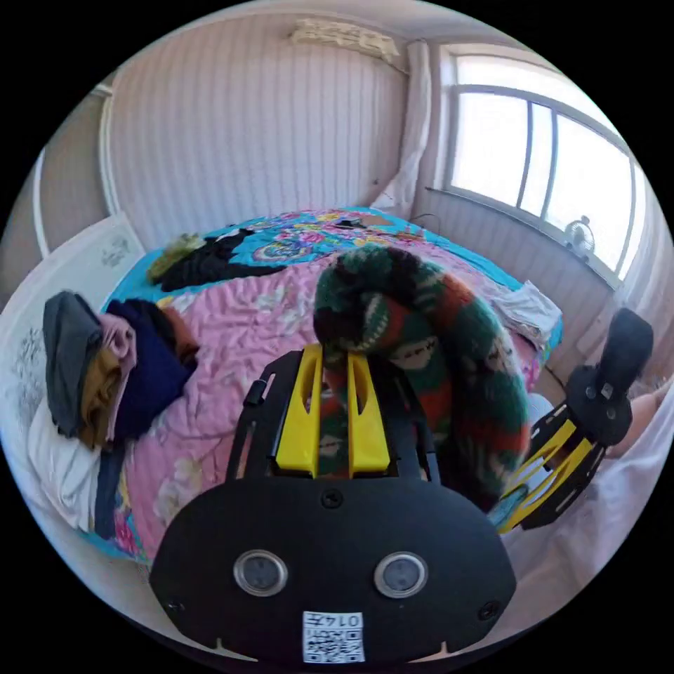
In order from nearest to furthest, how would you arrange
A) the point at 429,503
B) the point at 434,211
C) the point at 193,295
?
the point at 429,503 < the point at 193,295 < the point at 434,211

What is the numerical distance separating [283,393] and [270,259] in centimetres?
91.9

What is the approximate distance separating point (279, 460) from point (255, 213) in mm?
1941

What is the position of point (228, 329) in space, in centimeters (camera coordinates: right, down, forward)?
(-31.8, -4.2, 51.0)

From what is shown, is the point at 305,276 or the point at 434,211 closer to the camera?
the point at 305,276

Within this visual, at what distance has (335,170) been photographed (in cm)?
141.4

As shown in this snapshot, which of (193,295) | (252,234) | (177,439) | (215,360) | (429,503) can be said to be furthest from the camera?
(252,234)

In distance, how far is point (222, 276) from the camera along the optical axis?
0.73m

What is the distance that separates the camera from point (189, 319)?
534mm

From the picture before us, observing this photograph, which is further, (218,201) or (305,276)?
(218,201)

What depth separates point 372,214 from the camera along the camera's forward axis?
150.4 centimetres

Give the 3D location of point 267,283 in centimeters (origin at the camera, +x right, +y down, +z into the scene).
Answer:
(-26.8, -22.1, 67.8)

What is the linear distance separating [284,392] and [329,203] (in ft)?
6.81

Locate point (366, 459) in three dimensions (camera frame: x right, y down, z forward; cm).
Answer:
(0.9, 4.0, 6.2)

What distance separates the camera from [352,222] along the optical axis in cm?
123.3

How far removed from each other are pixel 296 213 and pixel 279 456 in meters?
1.88

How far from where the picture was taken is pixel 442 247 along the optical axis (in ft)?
3.47

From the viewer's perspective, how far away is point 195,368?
416mm

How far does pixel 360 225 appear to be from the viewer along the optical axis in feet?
4.12

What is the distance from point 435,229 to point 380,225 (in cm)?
86.9

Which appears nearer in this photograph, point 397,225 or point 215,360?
point 215,360

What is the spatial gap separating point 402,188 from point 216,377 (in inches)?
88.59

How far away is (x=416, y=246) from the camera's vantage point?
1.04 meters
